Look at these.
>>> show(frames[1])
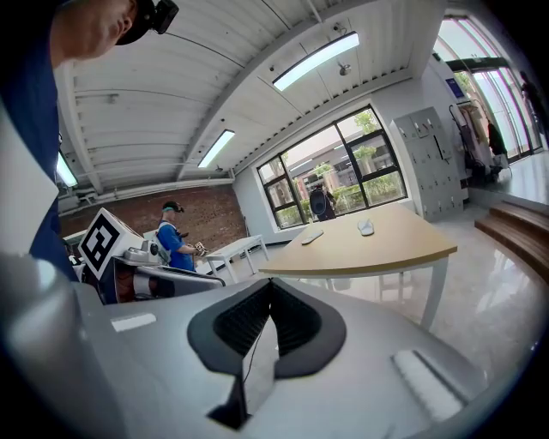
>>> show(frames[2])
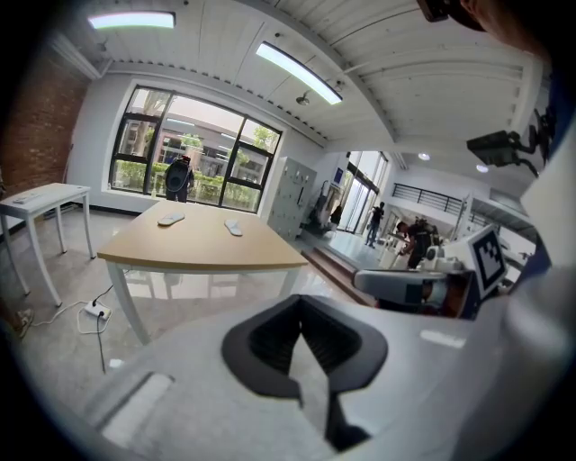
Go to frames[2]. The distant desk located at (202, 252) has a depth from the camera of 0.51 m.
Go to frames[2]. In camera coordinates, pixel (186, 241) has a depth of 0.53 m.
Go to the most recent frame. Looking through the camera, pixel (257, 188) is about 3.12 m away.
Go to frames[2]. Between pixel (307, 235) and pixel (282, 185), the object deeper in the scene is pixel (307, 235).
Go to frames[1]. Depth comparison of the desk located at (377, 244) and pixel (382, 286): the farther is pixel (382, 286).
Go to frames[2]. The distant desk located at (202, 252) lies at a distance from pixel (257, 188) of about 2.85 m.
